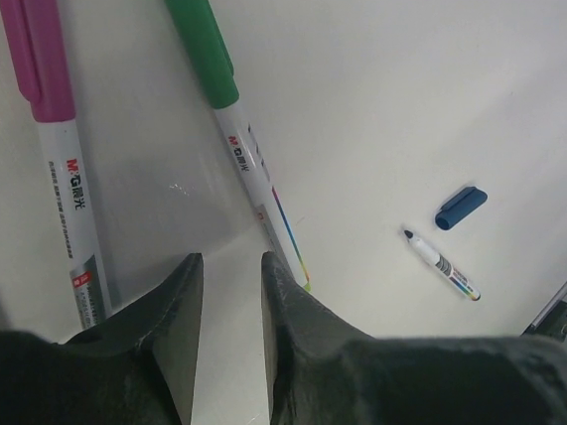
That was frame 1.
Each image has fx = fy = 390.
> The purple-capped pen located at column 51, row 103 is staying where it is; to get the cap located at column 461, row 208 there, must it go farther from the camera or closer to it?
closer
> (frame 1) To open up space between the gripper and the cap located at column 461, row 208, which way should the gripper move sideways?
left
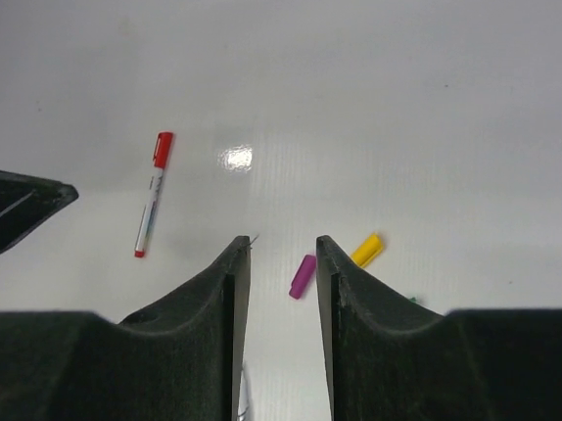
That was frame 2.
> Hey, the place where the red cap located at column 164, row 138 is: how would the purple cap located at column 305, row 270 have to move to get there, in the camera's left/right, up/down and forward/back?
left 15.1 cm, up 13.0 cm, forward 8.8 cm
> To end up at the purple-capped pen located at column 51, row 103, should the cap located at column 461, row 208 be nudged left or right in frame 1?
left
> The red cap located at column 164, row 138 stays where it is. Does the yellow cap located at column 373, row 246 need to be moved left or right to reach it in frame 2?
left
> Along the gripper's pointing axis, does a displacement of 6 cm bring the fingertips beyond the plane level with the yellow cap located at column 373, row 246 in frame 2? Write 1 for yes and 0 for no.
0
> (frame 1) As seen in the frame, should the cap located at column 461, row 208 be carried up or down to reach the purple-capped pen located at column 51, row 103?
up
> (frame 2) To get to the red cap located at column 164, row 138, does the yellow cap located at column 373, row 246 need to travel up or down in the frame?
up
